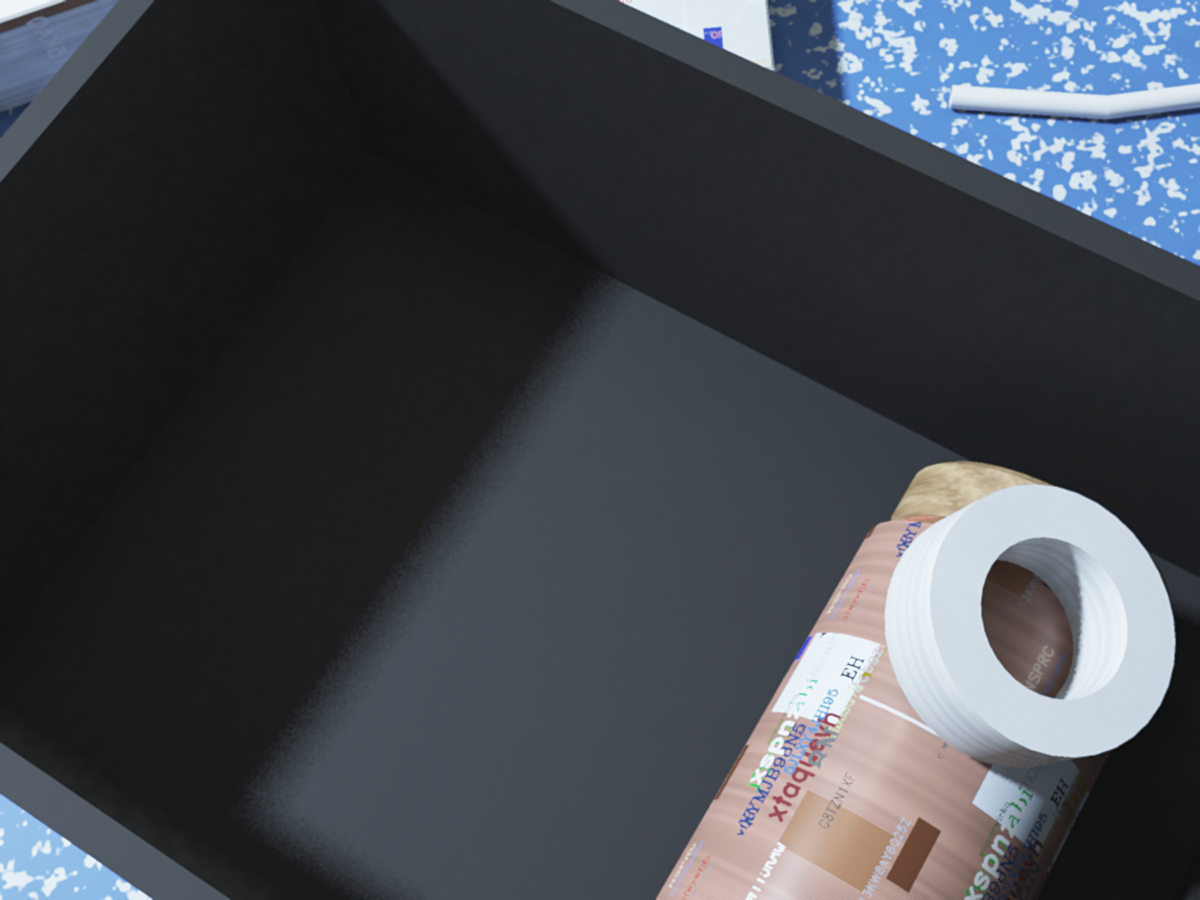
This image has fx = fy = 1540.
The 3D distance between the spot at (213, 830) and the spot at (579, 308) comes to 17.0 centimetres.
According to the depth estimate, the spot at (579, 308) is 43.5 centimetres from the camera.
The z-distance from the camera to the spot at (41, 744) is 34.6 centimetres.
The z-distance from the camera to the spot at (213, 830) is 38.6 centimetres.
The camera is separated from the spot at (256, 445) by 42.5 centimetres.
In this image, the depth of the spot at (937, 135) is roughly 45.1 centimetres.
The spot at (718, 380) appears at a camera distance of 42.3 centimetres.
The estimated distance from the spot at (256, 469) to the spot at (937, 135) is 21.8 centimetres.
